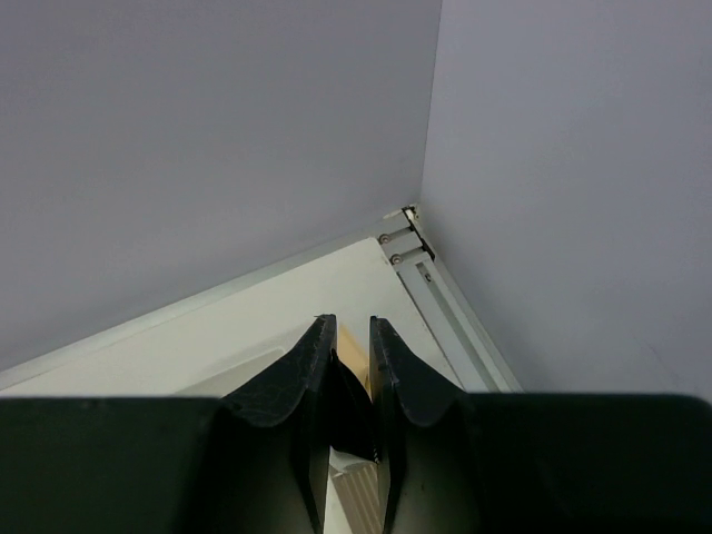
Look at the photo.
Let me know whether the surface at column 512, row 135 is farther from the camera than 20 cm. yep
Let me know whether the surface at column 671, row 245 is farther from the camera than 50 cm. nope
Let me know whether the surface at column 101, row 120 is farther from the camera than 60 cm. nope
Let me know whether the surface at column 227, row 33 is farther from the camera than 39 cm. nope
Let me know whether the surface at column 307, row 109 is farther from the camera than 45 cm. nope
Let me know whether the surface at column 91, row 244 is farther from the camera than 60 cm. nope
